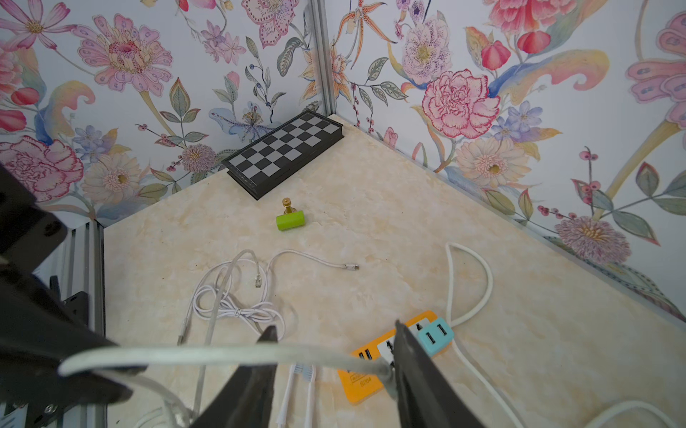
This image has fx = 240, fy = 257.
Prompt: Which direction, left or right, would the plug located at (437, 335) need to go to end up on the other side of the green cylinder located at (291, 220) as seen by the camera?
Response: left

Prompt: Seen by the camera, which item is not farther right, the green cylinder located at (291, 220) or the plug?
Response: the green cylinder

Prompt: If the photo is revealed on screen with a downward wipe, which of the green cylinder located at (291, 220) or the orange power strip shows up first?
Response: the green cylinder

Prompt: Turn the image a quarter turn anticlockwise: which of the orange power strip or the green cylinder located at (291, 220) is then nearer the left-hand edge?
Response: the green cylinder

